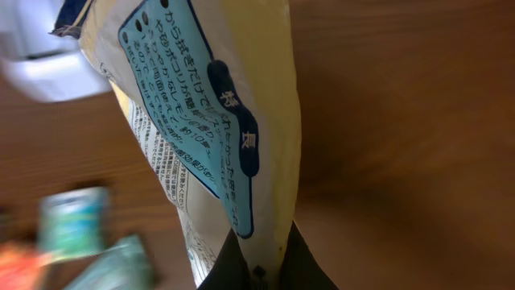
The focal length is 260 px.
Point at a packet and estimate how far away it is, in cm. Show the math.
Position in the image: (72, 209)
Opposite edges: (73, 191), (73, 258)
Span in the image = 258 - 191 = 67 px
Actual span ≈ 7.3 cm
Depth = focal length × actual span / span in the image = 260 × 7.3 / 67 = 28.3 cm
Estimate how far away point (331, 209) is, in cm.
31.3
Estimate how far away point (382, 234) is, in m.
0.304
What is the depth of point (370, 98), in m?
0.355
